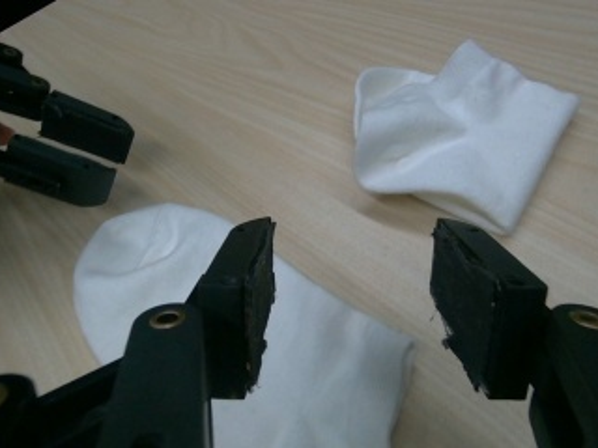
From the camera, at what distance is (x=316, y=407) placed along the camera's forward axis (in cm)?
13.9

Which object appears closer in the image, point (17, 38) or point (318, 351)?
point (318, 351)

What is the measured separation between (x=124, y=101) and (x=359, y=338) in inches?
9.03

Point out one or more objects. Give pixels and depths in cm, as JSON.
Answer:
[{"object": "sock", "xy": [307, 357], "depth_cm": 14.9}]

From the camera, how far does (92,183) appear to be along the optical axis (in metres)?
0.181

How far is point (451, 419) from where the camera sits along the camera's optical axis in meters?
0.131

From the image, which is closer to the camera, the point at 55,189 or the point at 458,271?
the point at 458,271

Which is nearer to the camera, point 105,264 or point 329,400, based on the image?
point 329,400

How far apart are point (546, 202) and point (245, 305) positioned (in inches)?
5.92

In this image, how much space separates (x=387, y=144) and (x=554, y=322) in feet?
0.398

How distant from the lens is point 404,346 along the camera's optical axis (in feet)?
0.480

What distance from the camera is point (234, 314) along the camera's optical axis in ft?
0.233

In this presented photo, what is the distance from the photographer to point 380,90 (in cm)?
21.0

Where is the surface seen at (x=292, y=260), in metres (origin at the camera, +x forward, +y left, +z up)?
(0.179, 0.003, -0.016)

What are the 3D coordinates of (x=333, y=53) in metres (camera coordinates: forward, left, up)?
(0.258, -0.022, 0.109)

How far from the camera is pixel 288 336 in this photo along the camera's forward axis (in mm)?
155

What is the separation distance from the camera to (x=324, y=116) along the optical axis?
0.227 m

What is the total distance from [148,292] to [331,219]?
0.088 meters
